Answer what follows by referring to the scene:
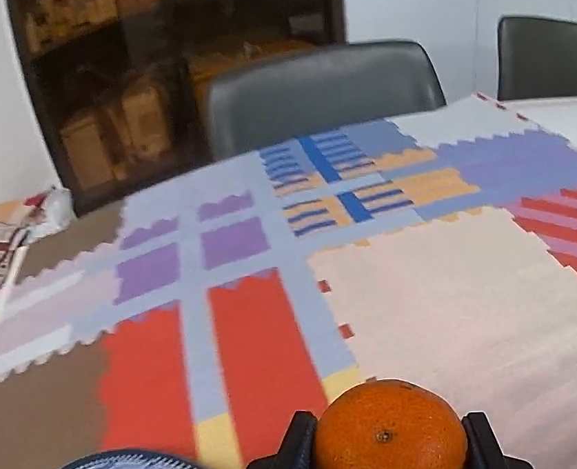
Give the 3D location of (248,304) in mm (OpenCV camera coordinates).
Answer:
(-31, 52, 320)

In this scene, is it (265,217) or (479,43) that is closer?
(265,217)

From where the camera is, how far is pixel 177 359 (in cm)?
28.9

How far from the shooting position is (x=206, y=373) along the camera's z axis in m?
0.273

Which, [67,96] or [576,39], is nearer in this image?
[576,39]

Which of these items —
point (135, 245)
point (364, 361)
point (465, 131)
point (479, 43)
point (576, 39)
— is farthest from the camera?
point (479, 43)

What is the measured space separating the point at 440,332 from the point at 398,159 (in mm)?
264

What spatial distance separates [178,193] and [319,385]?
336 mm

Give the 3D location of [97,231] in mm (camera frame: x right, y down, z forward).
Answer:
(-236, -13, 485)

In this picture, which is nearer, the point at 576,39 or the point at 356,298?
the point at 356,298

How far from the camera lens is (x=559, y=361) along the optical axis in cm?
21.8

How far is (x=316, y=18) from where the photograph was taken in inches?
44.66

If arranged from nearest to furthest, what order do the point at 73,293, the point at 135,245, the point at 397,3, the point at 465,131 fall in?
the point at 73,293
the point at 135,245
the point at 465,131
the point at 397,3

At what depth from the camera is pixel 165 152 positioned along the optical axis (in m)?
1.242

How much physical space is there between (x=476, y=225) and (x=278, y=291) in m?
0.182

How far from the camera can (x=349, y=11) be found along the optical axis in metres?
0.952

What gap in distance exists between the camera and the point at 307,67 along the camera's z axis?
1.974 ft

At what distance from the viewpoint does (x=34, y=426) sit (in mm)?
265

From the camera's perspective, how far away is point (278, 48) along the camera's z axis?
3.826ft

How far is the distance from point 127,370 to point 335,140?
0.385 meters

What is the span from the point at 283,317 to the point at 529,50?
0.802 metres

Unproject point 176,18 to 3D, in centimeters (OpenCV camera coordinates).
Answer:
(-31.9, -56.8, 98.6)

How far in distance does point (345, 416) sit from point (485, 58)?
1260 millimetres
